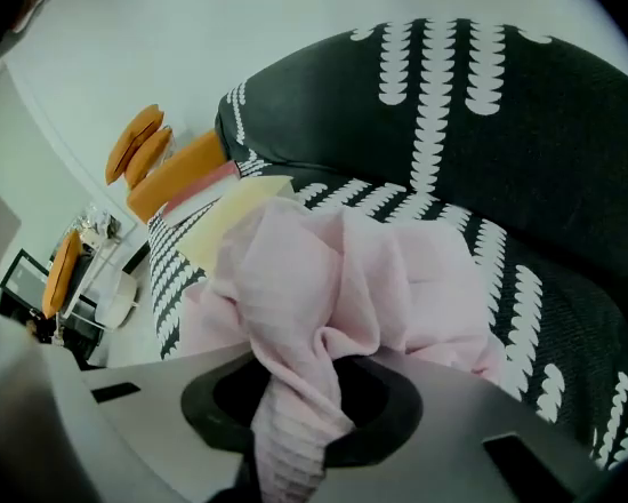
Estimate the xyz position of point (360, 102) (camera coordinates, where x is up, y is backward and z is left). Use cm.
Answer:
(27.5, -25.7, -8.9)

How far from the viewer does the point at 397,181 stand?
31.4 cm

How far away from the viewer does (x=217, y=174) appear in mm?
468

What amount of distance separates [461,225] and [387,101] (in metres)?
0.236

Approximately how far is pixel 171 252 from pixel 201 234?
0.191 meters

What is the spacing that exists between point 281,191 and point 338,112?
20.9 centimetres

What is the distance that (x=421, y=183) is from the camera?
0.910 ft

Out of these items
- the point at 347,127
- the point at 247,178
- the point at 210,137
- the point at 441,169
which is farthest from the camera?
the point at 210,137

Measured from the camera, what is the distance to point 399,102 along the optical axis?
212 millimetres

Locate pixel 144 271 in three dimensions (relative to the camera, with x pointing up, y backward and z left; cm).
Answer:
(-18.8, -117.8, 156.7)

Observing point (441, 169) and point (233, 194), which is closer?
point (441, 169)

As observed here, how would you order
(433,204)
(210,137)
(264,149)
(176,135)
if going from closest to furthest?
(433,204), (264,149), (210,137), (176,135)

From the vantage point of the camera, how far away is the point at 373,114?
256 mm

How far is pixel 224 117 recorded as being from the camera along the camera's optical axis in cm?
59.8

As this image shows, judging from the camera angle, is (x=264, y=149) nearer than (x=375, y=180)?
No

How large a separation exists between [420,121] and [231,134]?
0.742 meters

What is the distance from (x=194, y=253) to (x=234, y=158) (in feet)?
2.219

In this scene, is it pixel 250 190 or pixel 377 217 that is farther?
pixel 250 190

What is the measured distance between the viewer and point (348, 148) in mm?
341

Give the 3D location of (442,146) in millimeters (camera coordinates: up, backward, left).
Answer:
(161, -211, -201)

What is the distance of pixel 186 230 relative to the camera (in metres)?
0.404

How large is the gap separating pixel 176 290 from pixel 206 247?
0.131 m

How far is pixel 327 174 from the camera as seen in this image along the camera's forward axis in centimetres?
42.0
